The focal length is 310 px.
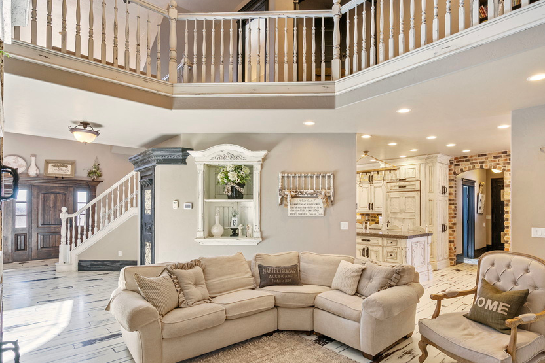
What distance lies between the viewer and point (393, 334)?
2.90 metres

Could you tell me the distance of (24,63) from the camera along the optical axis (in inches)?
115

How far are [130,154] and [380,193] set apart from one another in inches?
276

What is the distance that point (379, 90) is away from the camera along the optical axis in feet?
10.5

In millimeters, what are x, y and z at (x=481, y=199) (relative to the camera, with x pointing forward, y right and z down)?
(8375, 5829, 514)

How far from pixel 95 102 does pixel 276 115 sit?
1.99 m

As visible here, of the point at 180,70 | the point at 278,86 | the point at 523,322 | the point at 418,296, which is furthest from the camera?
the point at 180,70

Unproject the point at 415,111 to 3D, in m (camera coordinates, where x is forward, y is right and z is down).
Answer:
(3.70, 1.72, -0.83)

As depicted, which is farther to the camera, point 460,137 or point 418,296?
point 460,137

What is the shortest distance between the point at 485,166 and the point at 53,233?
409 inches

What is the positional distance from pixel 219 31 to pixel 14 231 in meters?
6.86

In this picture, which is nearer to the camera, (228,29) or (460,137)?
(460,137)

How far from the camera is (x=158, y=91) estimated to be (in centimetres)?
369

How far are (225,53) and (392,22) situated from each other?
3.53 metres

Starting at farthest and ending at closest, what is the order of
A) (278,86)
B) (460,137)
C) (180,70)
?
(180,70) > (460,137) > (278,86)

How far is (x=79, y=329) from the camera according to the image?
3.67m

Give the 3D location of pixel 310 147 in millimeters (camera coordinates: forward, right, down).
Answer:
(4906, 610, -524)

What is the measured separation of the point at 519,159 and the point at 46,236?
9.99 metres

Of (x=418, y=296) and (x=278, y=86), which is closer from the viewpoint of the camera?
(x=418, y=296)

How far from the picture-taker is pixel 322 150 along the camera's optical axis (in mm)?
4896

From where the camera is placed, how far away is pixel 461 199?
289 inches

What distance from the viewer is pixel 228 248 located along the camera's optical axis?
4.99m

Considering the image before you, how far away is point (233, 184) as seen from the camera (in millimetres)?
4973
